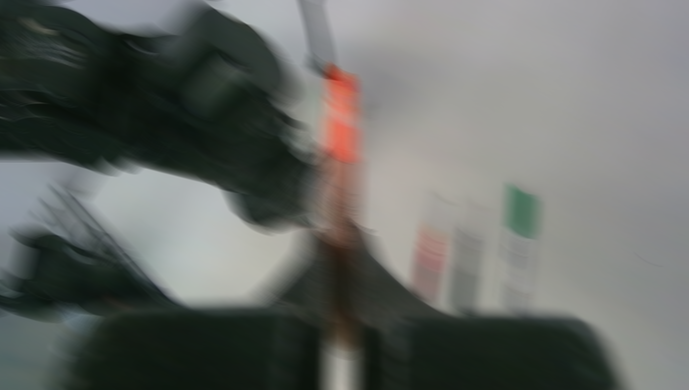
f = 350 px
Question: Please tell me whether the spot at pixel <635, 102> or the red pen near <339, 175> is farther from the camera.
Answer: The spot at pixel <635, 102>

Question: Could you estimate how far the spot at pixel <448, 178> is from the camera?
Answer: ~356 mm

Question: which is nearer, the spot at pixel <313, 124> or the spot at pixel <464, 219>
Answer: The spot at pixel <313, 124>

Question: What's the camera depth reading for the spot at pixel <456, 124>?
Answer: ~374 mm

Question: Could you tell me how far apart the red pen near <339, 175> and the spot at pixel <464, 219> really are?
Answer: ~253 mm

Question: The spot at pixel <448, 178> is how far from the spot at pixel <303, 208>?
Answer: ~152 mm

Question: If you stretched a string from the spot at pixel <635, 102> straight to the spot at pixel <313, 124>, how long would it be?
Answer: ~286 mm

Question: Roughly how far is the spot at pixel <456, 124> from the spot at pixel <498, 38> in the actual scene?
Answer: ~116 mm

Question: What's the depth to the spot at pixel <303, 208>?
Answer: ~369 mm

